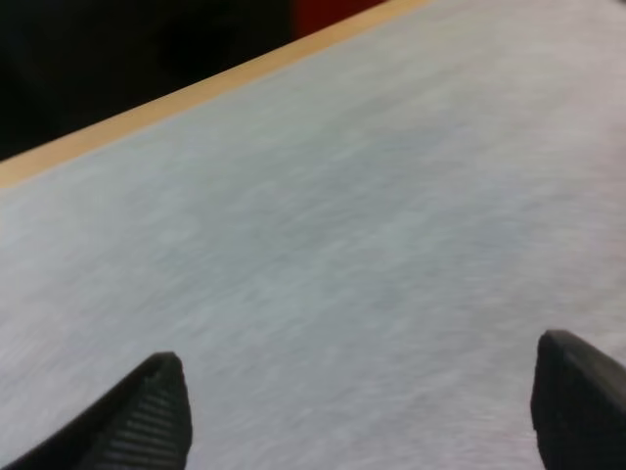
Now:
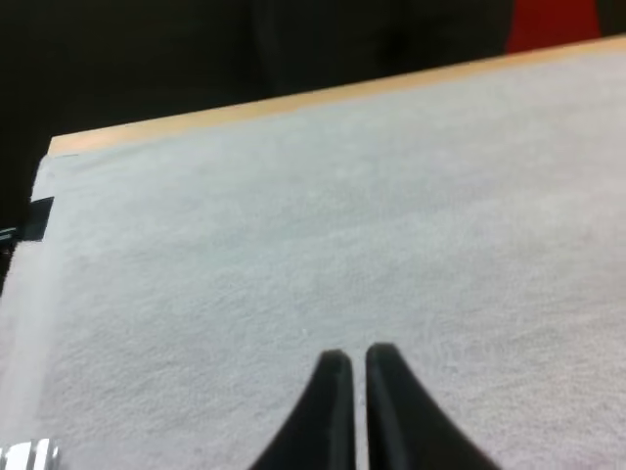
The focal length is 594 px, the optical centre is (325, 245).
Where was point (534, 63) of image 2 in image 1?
[340, 48]
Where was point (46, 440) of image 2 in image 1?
out of view
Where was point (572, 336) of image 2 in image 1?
[443, 397]
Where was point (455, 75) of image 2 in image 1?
[261, 81]
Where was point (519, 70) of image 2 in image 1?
[327, 61]
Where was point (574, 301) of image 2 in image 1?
[436, 353]
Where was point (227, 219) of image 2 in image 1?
[45, 345]
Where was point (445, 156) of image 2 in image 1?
[274, 196]
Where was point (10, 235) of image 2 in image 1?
out of view
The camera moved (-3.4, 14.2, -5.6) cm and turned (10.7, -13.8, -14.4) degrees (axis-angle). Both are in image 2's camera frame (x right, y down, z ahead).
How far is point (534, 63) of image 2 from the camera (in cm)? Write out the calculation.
Match in image 1: (340, 48)
Lens distortion: small
With the camera's turn undone = (340, 48) rotated by (-10.7, 13.8, 14.4) degrees = (518, 187)
Shift in y = 187 - 63 = 124 px
Pixels from centre = 187 - 245 = -58 px
Depth = (focal length * move down - pixels from centre * move ahead) / shift = (594 * 14.2 - (-58) * (-5.6)) / 124 = (8434.8 - 324.8) / 124 = 8110 / 124 = 65.4 cm
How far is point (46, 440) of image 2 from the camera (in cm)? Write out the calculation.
Match in image 1: out of view, so can't triangulate
Depth by eye ~ 38.7 cm
